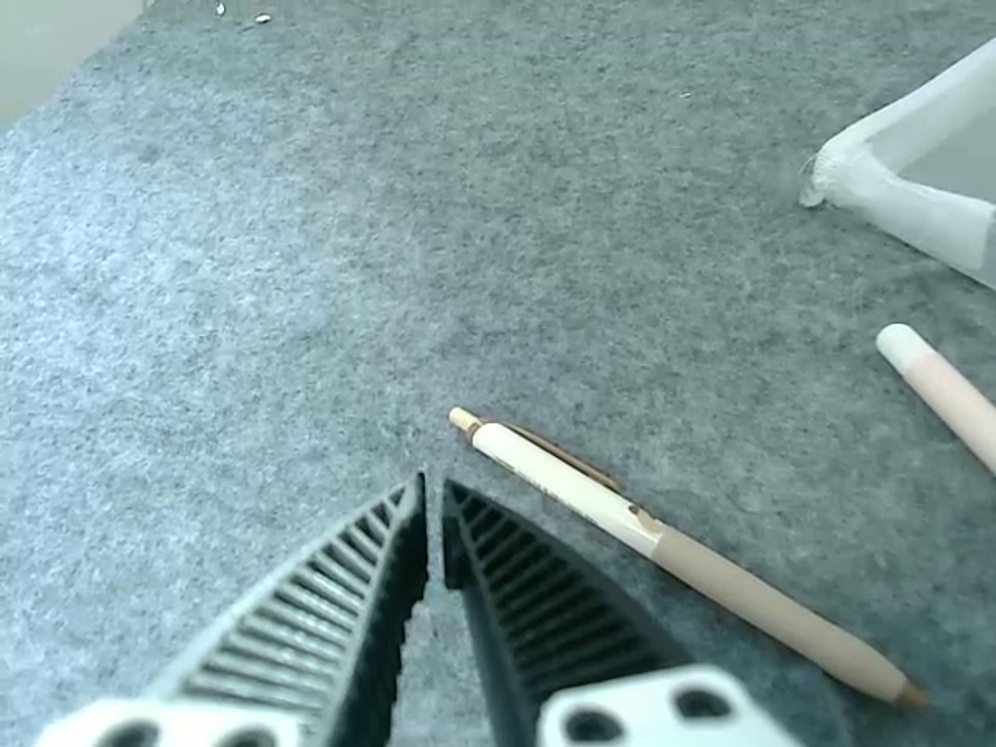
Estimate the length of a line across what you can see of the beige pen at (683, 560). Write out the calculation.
Real size ≈ 1.0 cm
Endpoints: (674, 576), (696, 541)
Size in the image = √((696 − 674)² + (576 − 541)²) = 41 px
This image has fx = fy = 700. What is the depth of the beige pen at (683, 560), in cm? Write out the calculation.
Distance from the camera = focal length × real size / size in the image = 700 × 1.0 / 41 = 17.1 cm
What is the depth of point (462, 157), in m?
0.27
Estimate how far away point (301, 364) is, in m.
0.24
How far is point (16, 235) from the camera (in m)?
0.30
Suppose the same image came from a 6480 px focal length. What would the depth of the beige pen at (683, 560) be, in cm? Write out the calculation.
Distance from the camera = focal length × real size / size in the image = 6480 × 1.0 / 41 = 158.0 cm
